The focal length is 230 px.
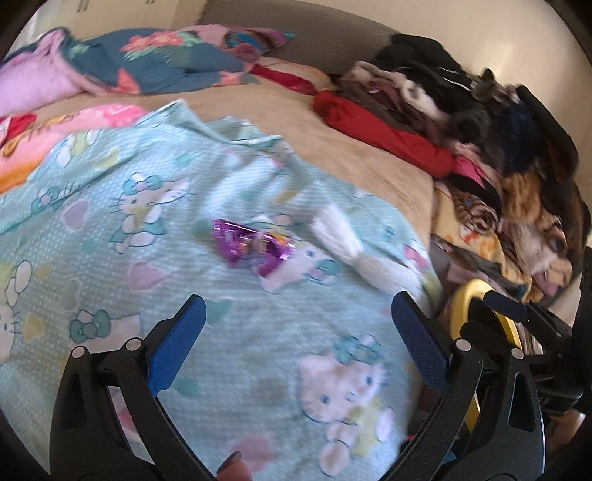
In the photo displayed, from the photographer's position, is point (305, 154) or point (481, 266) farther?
point (481, 266)

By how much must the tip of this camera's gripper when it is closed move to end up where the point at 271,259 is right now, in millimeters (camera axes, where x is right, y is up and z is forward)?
(-22, 13, 78)

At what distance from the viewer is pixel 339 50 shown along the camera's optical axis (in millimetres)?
1011

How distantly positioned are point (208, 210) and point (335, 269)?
0.151 meters

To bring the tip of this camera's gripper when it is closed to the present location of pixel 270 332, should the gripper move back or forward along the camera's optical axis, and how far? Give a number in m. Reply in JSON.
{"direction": "forward", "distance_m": 0.045}

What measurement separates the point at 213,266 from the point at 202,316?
0.099 m

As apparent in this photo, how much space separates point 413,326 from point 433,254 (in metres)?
0.799

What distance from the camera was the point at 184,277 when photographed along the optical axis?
0.181m

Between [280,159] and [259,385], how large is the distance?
310 millimetres

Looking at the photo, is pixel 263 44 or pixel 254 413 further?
pixel 263 44

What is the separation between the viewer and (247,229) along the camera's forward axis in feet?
0.644

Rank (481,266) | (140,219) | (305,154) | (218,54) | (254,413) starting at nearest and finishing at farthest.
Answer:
(254,413)
(140,219)
(305,154)
(218,54)
(481,266)

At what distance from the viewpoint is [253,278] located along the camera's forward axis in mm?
206

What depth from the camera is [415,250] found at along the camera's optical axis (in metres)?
0.302

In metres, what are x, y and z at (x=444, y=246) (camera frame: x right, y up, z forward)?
(0.579, -0.042, 0.752)

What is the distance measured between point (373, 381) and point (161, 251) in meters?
0.228

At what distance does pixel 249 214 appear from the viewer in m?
0.251

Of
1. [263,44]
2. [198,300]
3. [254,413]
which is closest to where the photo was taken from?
[198,300]

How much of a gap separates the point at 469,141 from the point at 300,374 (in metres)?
0.891

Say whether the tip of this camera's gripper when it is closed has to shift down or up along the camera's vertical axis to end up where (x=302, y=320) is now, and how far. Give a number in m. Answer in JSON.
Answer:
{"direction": "down", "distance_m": 0.040}

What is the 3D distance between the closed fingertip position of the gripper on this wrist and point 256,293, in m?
0.076

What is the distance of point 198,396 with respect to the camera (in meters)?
0.121

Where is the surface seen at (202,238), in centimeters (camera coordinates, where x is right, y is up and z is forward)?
(-9.1, -0.3, 21.0)

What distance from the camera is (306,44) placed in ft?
3.452

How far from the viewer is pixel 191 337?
90 millimetres

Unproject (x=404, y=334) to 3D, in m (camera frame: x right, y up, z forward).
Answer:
(0.051, -0.047, 0.091)

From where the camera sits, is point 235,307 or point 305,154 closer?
point 235,307
